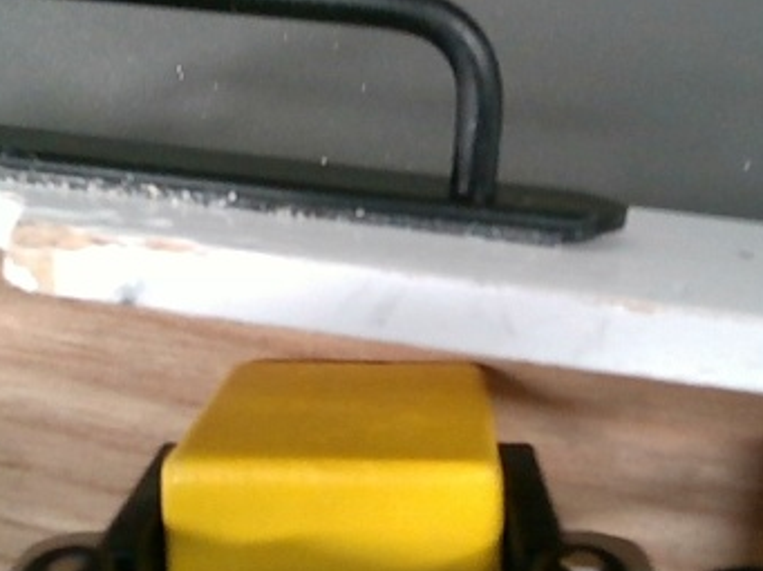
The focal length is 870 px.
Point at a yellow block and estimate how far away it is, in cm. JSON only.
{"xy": [330, 498], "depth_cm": 11.8}
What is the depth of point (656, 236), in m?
0.15
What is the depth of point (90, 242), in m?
0.11
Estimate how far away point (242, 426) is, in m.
0.13
